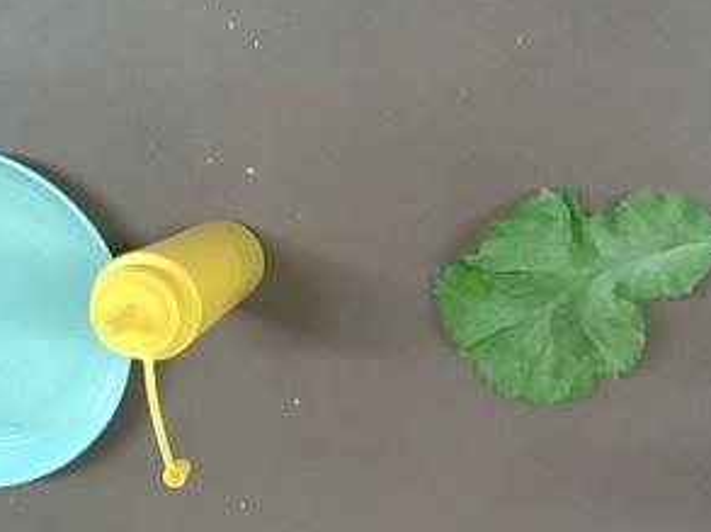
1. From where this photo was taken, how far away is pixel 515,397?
Its depth is about 54.1 centimeters.
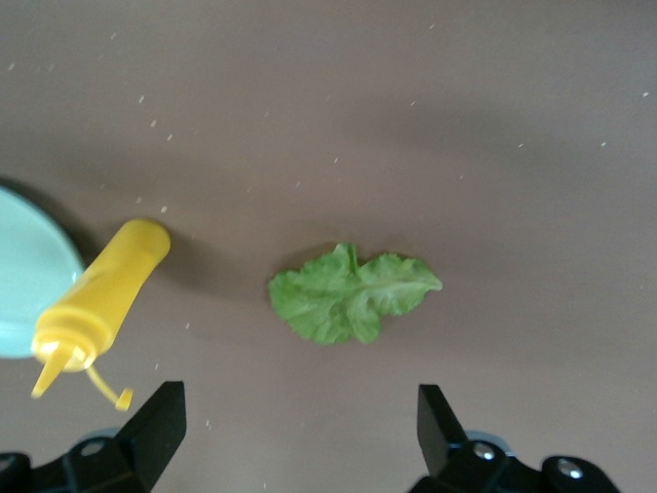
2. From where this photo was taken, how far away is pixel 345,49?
Its depth is about 30.4 centimeters.
